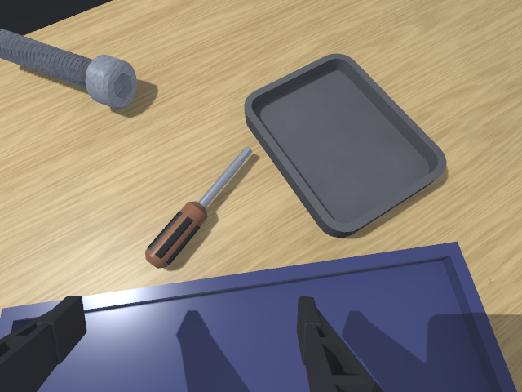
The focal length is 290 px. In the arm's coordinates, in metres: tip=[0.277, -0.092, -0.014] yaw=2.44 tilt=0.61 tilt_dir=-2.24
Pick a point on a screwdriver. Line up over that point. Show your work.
Screwdriver: pixel (188, 220)
Where the gripper would land if it went straight down: (214, 314)
Offset right in the image ≈ -0.015 m
Offset up in the image ≈ 0.047 m
Image right, in the arm's axes = (cos(yaw), sin(yaw)) = (cos(2.44), sin(2.44)) = (-0.764, 0.645)
Image up, in the arm's axes = (-sin(yaw), cos(yaw)) = (-0.645, -0.764)
Move = offset right · image right + offset up · image up = -0.015 · (-0.764, 0.645) + 0.047 · (-0.645, -0.764) = (-0.019, -0.046) m
New position = tip + move = (0.277, -0.092) + (-0.019, -0.046) = (0.258, -0.138) m
Distance to move = √((-0.019)² + (-0.046)²) = 0.050 m
Lined up before moving (within 0.02 m)? 0.050 ≥ 0.02, so no
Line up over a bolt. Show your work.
Bolt: pixel (73, 68)
Where the gripper would land if it went straight down: (214, 314)
Offset right in the image ≈ -0.097 m
Offset up in the image ≈ 0.146 m
Image right, in the arm's axes = (cos(yaw), sin(yaw)) = (cos(2.44), sin(2.44)) = (-0.764, 0.645)
Image up, in the arm's axes = (-sin(yaw), cos(yaw)) = (-0.645, -0.764)
Move = offset right · image right + offset up · image up = -0.097 · (-0.764, 0.645) + 0.146 · (-0.645, -0.764) = (-0.020, -0.174) m
New position = tip + move = (0.277, -0.092) + (-0.020, -0.174) = (0.257, -0.266) m
Distance to move = √((-0.020)² + (-0.174)²) = 0.175 m
Lined up before moving (within 0.02 m)? 0.175 ≥ 0.02, so no
